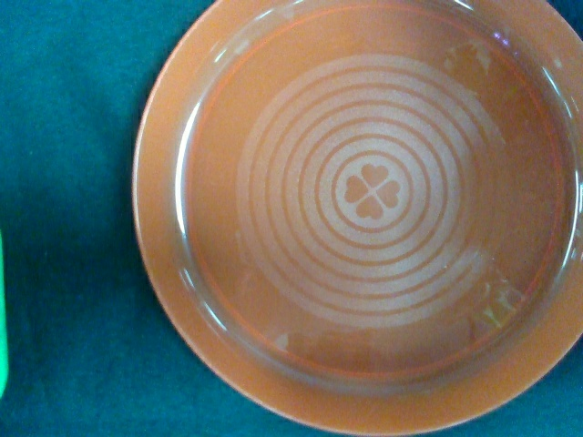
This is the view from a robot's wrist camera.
Q: For the log: distance between pixel (x=339, y=105) and the plate at (x=364, y=208)? (Unit: cm) A rough figure will do.
A: 4 cm
Q: camera to the plate at (x=364, y=208) distance pls
(Unit: cm) A rough figure will do.
A: 23 cm
Q: Say whether pixel (x=287, y=44) is located less than 10 cm from the camera that shot this. (Y/N)
A: N
Q: Let me know the depth of pixel (x=522, y=245). (Unit: cm) A rough figure will do.
A: 23 cm
